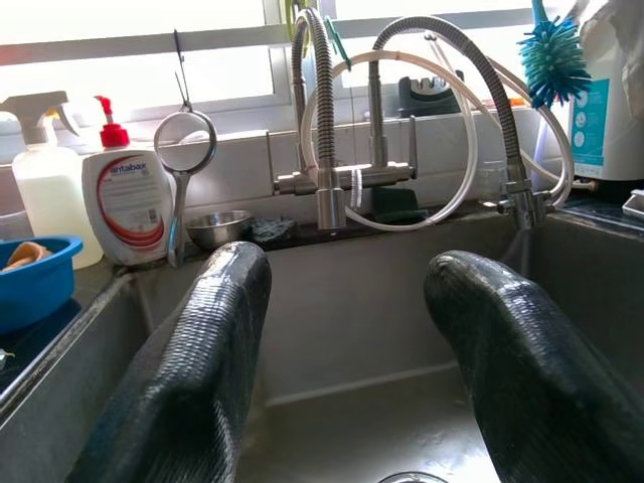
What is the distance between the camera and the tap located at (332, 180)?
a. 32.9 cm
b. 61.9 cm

a

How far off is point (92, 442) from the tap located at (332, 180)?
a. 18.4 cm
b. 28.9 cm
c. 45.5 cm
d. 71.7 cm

b

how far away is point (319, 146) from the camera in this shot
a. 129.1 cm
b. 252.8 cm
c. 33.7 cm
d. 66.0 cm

c

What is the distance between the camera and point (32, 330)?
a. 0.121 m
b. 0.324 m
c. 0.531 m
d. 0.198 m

b

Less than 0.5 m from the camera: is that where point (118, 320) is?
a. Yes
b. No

a

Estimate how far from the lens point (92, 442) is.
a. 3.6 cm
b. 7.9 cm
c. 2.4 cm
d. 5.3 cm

d

